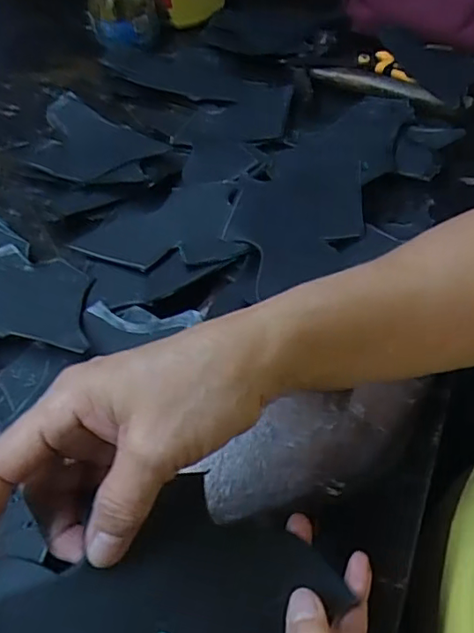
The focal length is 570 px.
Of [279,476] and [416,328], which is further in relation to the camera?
[279,476]

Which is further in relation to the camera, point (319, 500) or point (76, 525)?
point (319, 500)

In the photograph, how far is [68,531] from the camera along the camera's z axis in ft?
0.843

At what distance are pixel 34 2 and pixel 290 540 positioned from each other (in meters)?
0.851

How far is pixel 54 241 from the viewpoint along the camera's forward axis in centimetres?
52.0

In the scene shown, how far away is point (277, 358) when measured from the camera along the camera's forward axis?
24.4 centimetres

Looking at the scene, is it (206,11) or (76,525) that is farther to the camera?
(206,11)

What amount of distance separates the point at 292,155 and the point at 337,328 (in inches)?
12.33

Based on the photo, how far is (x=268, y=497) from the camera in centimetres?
33.1

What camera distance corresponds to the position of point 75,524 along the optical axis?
0.258m

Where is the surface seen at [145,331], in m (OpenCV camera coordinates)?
(-0.064, 0.011, 0.417)

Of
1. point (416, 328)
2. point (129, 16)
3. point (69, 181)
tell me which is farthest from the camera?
point (129, 16)

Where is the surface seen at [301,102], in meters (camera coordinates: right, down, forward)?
(0.066, -0.215, 0.574)

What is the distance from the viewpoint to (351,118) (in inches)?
21.07

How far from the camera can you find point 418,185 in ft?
1.607

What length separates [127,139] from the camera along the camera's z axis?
1.833 ft

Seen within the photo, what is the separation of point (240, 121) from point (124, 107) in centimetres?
14.4

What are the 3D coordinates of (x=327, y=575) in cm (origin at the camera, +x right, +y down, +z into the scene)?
(4.5, 12.7, 27.7)

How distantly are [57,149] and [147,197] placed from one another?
0.435 feet

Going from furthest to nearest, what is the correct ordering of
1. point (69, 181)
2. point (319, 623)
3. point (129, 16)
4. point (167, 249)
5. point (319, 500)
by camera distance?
1. point (129, 16)
2. point (69, 181)
3. point (167, 249)
4. point (319, 500)
5. point (319, 623)

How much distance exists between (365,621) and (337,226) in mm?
254

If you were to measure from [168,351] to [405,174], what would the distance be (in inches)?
13.38

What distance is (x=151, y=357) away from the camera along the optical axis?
0.782 ft
